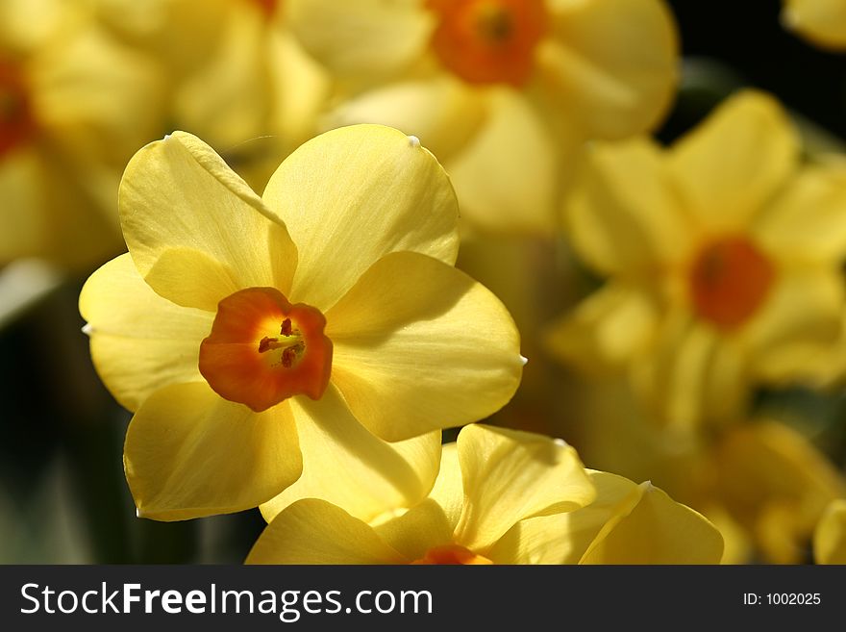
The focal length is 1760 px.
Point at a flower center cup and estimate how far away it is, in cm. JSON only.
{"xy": [265, 349], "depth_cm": 16.8}
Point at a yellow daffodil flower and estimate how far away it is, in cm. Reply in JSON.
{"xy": [500, 517], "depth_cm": 17.3}
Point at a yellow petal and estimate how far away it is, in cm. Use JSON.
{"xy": [422, 348], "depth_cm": 16.6}
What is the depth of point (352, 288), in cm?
16.9
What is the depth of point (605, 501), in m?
0.17
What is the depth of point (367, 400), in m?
0.17
